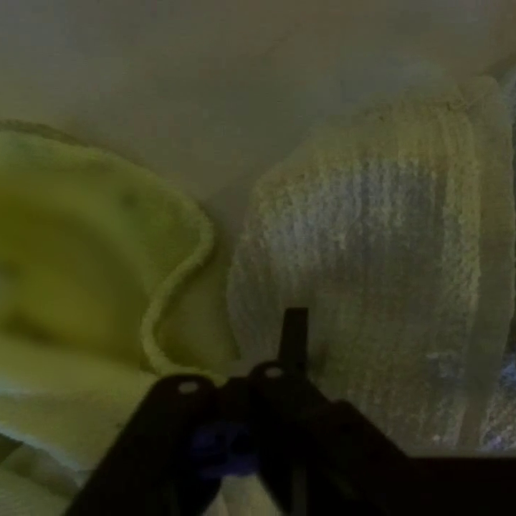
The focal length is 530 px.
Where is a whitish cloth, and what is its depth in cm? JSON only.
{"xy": [376, 244], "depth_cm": 15.0}
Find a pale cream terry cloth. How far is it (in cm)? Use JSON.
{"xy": [67, 271], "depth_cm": 21.5}
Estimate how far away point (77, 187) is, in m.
0.204
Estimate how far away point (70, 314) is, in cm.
21.1
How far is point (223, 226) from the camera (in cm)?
20.4
